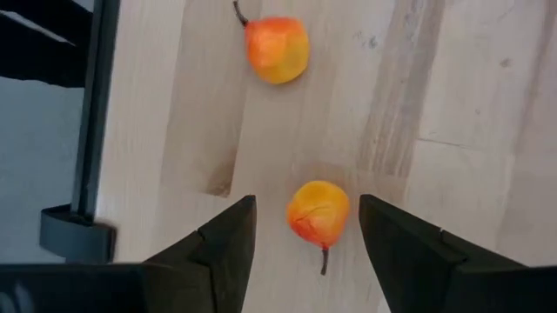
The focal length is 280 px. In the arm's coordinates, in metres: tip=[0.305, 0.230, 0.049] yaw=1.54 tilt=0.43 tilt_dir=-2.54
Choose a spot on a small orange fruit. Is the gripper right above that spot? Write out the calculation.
Small orange fruit: pixel (318, 209)
Where the gripper would land: (315, 197)
Gap right in the image: about 0.001 m
Gap up in the image: about -0.005 m
Image right, in the arm's axes = (cos(yaw), sin(yaw)) = (cos(1.54), sin(1.54)) = (0.031, 1.000)
Image up, in the arm's axes = (-sin(yaw), cos(yaw)) = (-1.000, 0.031)
Move = gap right * image right + gap up * image up = 0.001 * (0.031, 1.000) + (-0.005) * (-1.000, 0.031) = (0.005, 0.001) m
Target = tip + move = (0.305, 0.230) + (0.005, 0.001) = (0.310, 0.231) m
Distance to move = sqrt(0.005^2 + 0.001^2) = 0.005 m
Lined up (within 0.02 m)? 0.005 < 0.02, so yes
